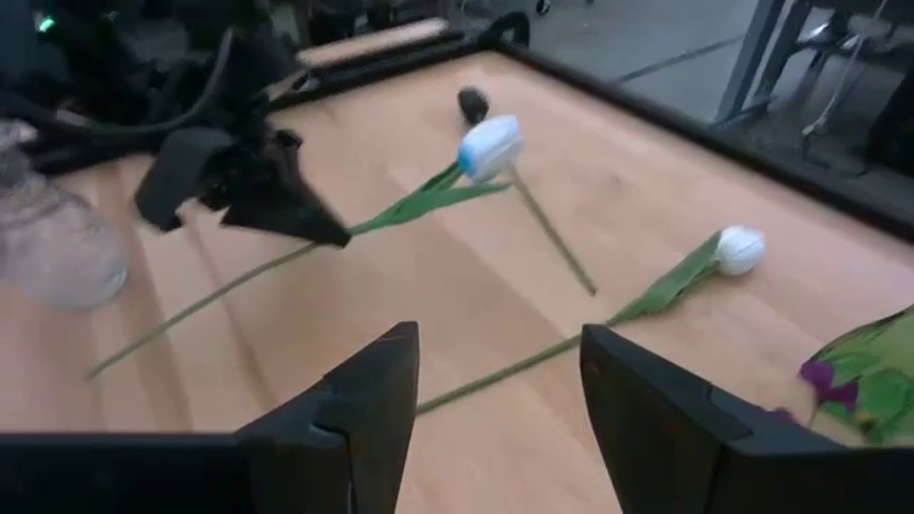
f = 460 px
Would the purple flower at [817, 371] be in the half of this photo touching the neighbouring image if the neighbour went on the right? yes
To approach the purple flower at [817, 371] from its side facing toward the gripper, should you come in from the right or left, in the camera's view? left
